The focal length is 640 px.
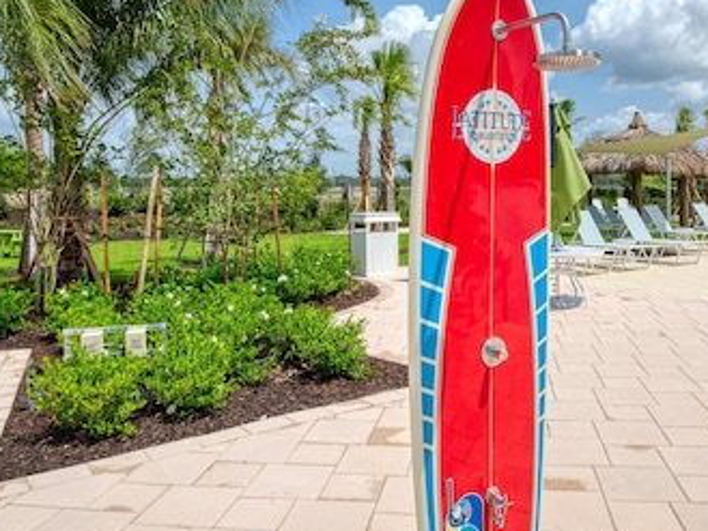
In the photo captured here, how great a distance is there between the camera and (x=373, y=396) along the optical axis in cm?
447

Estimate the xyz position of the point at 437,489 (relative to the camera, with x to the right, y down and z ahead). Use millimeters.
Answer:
(260, 659, 1988)

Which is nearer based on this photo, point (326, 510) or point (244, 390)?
point (326, 510)

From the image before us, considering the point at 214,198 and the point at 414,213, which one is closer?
the point at 414,213

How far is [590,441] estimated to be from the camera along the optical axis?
3.55 metres

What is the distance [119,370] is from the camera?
4.08 metres

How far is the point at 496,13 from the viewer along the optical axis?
1880 millimetres

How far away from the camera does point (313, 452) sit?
358 centimetres

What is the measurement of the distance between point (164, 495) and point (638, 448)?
7.82 feet

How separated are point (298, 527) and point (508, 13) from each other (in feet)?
7.09

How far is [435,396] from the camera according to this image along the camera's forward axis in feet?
6.31

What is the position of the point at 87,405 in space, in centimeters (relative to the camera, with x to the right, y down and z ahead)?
(-140, 72, 371)

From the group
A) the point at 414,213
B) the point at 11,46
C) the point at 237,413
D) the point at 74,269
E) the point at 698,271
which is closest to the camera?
the point at 414,213

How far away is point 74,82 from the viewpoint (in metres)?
7.27

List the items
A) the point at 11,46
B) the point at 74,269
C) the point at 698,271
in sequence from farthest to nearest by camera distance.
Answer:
the point at 698,271 → the point at 74,269 → the point at 11,46

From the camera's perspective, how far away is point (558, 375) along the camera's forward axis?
15.9 ft

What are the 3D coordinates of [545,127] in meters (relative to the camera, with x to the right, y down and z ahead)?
(0.63, -0.45, 2.02)

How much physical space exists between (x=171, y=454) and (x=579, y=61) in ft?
9.63

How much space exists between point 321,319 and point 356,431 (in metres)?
1.34

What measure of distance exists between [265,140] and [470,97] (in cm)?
626

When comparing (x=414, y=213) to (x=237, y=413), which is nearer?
(x=414, y=213)

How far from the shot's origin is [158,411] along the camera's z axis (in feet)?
13.9

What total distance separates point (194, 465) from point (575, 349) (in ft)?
11.4
